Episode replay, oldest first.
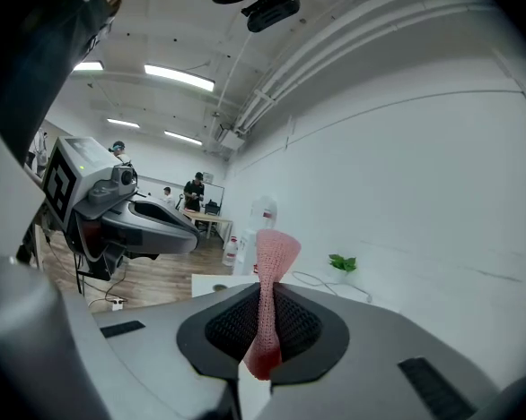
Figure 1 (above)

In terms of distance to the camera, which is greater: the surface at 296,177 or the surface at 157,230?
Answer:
surface at 296,177
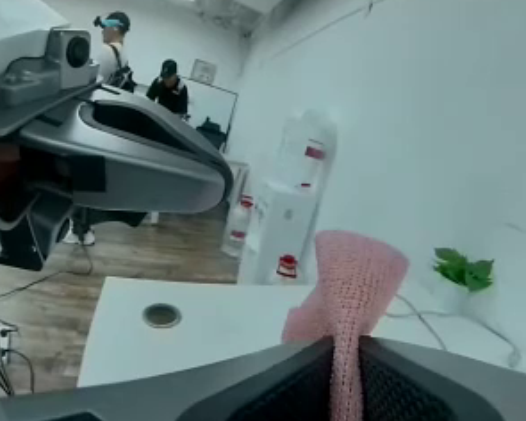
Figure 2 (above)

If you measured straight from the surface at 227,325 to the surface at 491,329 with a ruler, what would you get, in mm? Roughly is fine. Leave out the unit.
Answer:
711
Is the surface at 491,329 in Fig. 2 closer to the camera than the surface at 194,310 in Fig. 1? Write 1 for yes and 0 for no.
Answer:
0
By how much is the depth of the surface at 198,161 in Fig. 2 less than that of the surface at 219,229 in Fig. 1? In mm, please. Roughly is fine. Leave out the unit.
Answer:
3945
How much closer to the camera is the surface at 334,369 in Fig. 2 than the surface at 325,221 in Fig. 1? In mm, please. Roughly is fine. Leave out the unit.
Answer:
974
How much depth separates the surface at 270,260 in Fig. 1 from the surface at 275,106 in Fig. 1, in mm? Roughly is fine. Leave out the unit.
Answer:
2524
